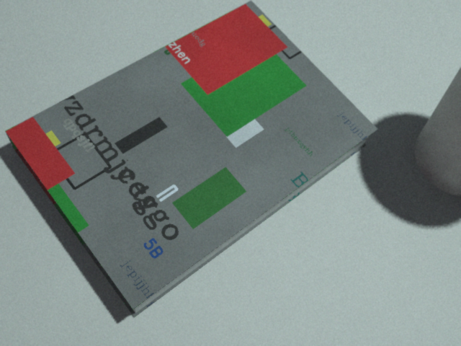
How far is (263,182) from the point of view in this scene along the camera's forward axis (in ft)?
1.097

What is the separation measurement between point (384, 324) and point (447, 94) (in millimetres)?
150

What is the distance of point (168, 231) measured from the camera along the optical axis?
0.312 metres

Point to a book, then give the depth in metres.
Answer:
(189,150), 0.338 metres

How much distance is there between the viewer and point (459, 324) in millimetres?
335

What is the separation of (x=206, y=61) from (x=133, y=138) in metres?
0.079

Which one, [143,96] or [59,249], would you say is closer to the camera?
[59,249]

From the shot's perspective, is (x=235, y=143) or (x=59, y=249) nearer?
(x=59, y=249)

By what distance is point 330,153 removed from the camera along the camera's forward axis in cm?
35.1

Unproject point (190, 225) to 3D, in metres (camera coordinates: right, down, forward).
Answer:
(-0.024, 0.031, 0.315)

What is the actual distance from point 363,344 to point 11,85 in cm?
28.9

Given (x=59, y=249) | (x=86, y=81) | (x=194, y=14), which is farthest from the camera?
(x=194, y=14)

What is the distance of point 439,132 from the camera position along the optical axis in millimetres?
345

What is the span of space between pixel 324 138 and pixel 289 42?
0.081m

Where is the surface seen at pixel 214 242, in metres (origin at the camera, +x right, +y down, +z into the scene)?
(-0.010, 0.041, 0.313)

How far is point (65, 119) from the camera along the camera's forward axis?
0.336 m

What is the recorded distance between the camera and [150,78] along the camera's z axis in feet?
1.173

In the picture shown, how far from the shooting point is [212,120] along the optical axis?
1.148 feet
